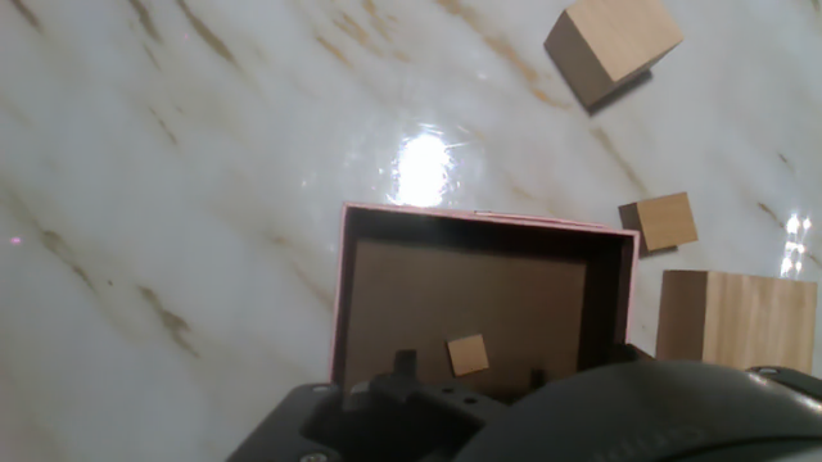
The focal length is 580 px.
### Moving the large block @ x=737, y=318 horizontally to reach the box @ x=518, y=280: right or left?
left

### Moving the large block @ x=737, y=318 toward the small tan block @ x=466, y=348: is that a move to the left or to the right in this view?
left

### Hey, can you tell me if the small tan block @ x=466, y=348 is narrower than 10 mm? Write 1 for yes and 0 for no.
0

